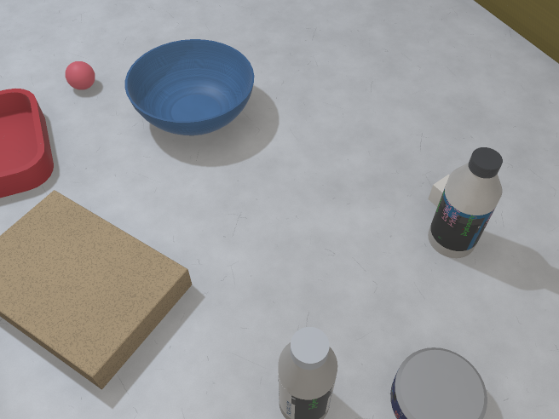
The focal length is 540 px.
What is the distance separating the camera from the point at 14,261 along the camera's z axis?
1.900 feet

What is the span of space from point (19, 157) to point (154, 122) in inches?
7.35

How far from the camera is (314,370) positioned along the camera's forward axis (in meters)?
0.420

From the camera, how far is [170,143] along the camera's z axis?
2.398 ft

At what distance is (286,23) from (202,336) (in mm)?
559

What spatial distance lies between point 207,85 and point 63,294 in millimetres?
371

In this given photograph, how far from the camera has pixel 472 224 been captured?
0.565 m

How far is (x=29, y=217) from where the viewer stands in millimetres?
614

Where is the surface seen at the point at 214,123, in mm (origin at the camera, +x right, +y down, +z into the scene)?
(-81, -107, 684)

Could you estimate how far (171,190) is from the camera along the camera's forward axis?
0.682m

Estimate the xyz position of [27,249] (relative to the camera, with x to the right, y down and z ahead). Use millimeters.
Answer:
(-268, 43, 588)

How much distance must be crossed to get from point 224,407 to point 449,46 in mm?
652

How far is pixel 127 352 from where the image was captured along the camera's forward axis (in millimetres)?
540

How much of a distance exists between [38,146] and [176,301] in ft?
0.900

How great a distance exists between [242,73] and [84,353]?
425 mm

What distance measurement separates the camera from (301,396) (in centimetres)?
43.8

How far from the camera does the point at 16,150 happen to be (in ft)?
2.362

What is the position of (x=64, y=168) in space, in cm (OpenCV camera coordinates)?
(-27.5, -5.3, 70.5)
